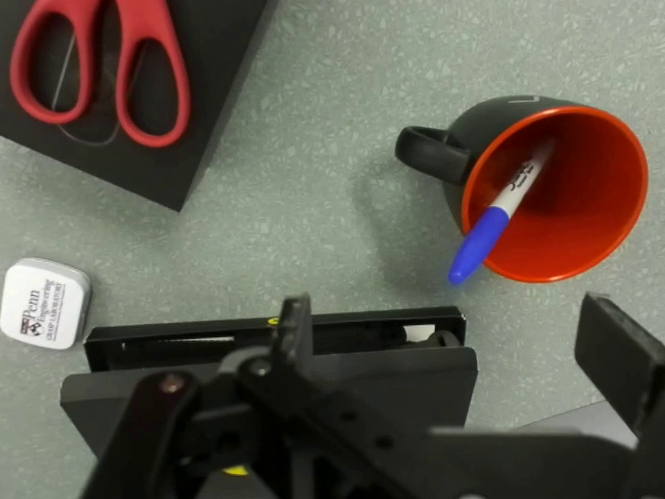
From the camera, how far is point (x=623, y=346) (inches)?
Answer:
5.2 in from the camera.
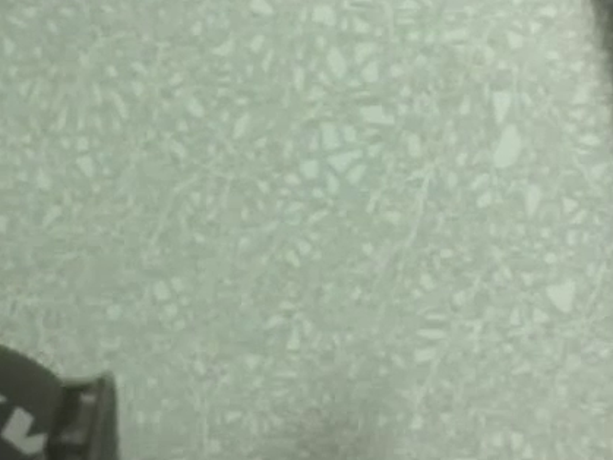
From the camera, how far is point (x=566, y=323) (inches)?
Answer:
9.1 in from the camera.
